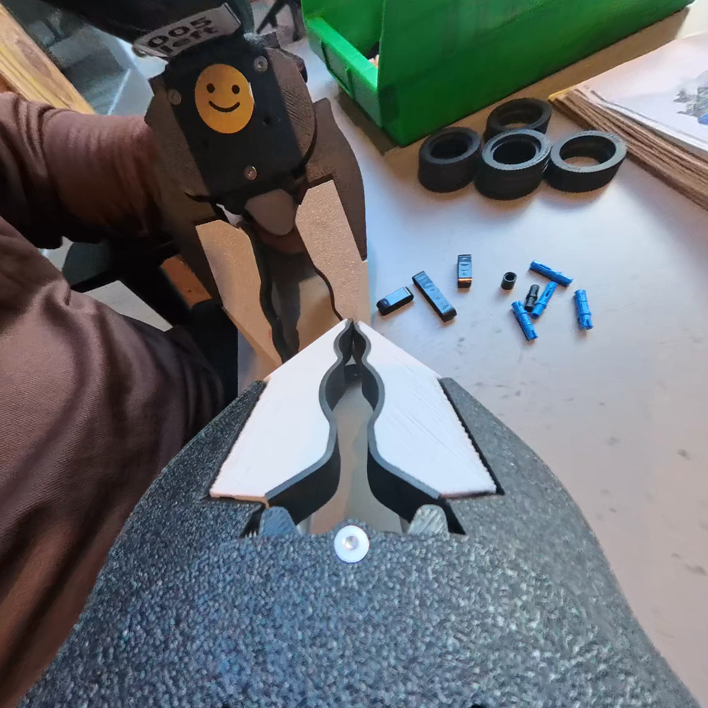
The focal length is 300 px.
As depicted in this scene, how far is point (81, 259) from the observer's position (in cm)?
34.2

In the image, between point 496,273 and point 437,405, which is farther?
point 496,273

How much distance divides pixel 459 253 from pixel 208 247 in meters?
0.153

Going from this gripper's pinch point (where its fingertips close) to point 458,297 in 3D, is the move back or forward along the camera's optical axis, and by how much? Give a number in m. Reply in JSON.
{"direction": "forward", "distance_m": 0.033}

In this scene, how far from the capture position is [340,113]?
31.2 centimetres

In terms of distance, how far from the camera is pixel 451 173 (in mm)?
212

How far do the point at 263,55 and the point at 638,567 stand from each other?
257 millimetres

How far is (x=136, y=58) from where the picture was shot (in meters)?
3.062

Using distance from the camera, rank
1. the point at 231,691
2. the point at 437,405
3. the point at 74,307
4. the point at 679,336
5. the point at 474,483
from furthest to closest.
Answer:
the point at 74,307 → the point at 679,336 → the point at 437,405 → the point at 474,483 → the point at 231,691

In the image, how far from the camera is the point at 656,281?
160mm

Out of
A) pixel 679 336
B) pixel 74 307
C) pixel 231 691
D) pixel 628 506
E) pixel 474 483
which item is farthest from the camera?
pixel 74 307

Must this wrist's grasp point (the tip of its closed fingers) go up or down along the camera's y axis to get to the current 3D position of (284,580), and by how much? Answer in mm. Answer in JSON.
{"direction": "down", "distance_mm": 50}

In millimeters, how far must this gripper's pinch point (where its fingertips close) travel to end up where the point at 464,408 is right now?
80

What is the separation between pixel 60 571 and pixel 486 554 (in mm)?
214

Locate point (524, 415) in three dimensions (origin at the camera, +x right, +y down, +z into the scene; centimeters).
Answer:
(8.5, 3.0, 14.8)

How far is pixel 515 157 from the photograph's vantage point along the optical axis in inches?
8.46

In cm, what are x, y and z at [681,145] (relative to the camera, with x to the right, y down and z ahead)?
(19.0, -12.1, 17.3)

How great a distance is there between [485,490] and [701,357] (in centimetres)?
15.7

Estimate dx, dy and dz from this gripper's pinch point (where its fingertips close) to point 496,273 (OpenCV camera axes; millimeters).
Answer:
(90, -37, 34)

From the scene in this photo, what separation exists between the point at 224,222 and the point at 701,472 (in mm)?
238

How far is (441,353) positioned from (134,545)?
15.3cm

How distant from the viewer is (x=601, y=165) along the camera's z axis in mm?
184

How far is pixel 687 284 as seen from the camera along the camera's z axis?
0.508 ft

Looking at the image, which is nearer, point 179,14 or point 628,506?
point 179,14

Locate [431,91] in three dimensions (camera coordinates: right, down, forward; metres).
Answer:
(0.060, -0.202, 0.229)

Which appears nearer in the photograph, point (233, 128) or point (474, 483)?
point (474, 483)

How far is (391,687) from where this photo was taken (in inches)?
1.48
